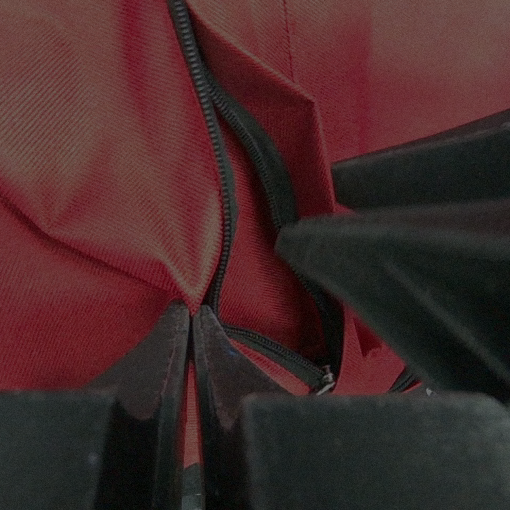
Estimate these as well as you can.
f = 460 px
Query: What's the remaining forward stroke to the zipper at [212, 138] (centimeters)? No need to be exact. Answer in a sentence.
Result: I'd say 6 cm.
